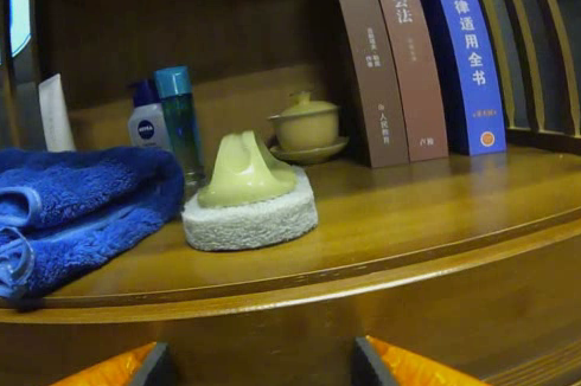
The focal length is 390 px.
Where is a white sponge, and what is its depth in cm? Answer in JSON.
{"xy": [259, 224], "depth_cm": 18.6}
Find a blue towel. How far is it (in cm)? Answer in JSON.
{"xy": [32, 214], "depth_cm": 17.4}
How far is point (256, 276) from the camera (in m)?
0.152
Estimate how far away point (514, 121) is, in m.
0.322
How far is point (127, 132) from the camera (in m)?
0.490
